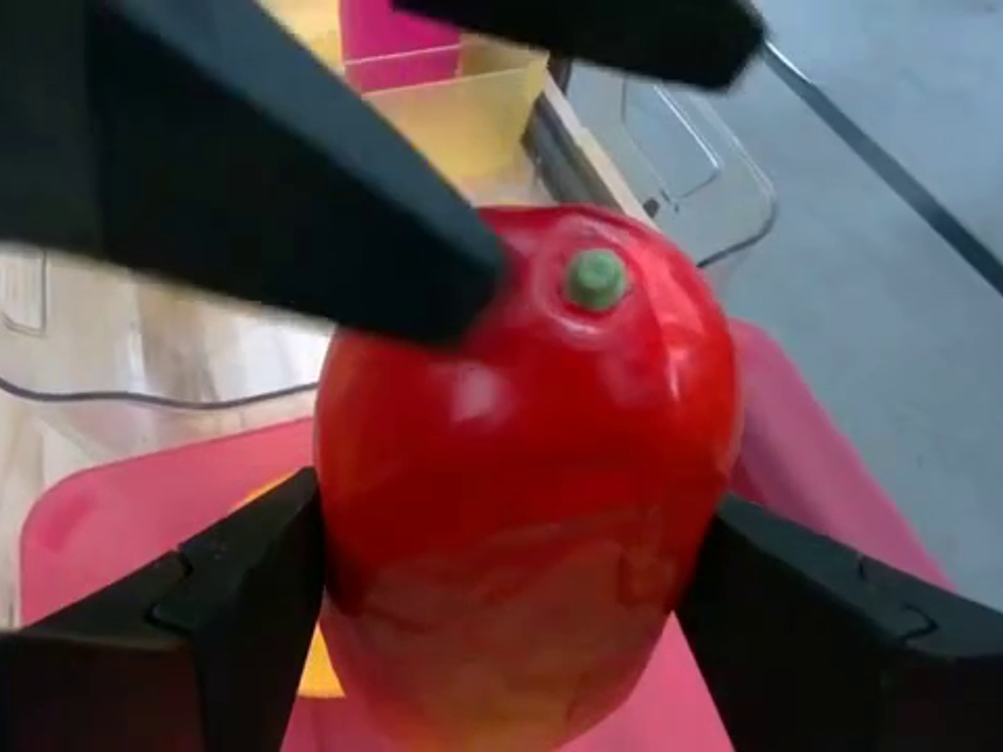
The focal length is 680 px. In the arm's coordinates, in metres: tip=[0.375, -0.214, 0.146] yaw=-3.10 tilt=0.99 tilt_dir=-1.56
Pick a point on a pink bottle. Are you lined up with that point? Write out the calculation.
Pink bottle: at (402, 51)
Going straight down, the gripper lands at: (494, 493)
Offset right in the picture ≈ -0.022 m
Offset up in the picture ≈ 0.330 m
Picture right, in the arm's axes = (cos(yaw), sin(yaw)) = (cos(-3.10), sin(-3.10)) = (-0.999, -0.042)
Picture up, in the arm's axes = (-sin(yaw), cos(yaw)) = (0.042, -0.999)
Move = offset right × picture right + offset up × picture up = -0.022 × (-0.999, -0.042) + 0.330 × (0.042, -0.999) = (0.036, -0.329) m
Target = tip + move = (0.375, -0.214) + (0.036, -0.329) = (0.411, -0.543) m
Length of the move = √(0.036² + (-0.329)²) = 0.331 m
Lined up (within 0.02 m)? 0.331 ≥ 0.02, so no
